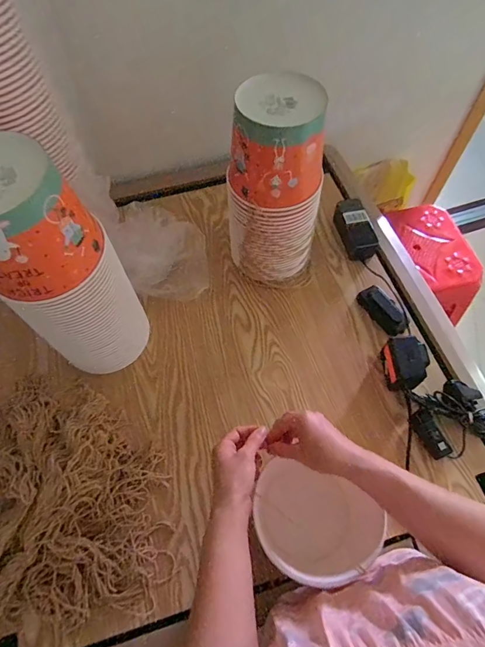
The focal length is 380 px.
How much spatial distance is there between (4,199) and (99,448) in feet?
1.27

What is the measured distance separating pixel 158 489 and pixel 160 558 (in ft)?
0.31

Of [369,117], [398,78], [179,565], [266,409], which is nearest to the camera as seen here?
[179,565]

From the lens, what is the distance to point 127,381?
2.249 ft

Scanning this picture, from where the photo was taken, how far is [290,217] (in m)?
0.63

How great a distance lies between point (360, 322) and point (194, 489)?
42.6 cm

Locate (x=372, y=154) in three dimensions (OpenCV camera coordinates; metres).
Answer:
(0.585, -0.758, 1.722)

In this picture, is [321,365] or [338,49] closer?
[321,365]

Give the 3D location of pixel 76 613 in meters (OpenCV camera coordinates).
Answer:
(-0.228, 0.399, 0.527)

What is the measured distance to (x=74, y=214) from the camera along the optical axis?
0.45 m

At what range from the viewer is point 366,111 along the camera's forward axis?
1.62 meters

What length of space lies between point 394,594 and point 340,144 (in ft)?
6.06

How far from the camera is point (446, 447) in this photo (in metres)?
0.61

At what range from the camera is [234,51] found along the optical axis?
1.55 metres

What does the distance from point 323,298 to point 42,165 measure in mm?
531

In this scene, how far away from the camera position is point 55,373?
696 millimetres

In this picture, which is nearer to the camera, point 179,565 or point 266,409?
point 179,565

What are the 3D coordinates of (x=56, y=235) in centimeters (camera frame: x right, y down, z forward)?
(-20.7, -9.8, 42.7)

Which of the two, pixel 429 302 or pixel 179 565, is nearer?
pixel 179 565

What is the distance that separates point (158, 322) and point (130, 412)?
17.6 cm

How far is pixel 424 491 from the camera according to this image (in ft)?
1.37

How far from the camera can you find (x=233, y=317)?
0.75 meters

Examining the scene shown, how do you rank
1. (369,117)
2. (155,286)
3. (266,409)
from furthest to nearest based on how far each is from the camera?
(369,117) → (155,286) → (266,409)
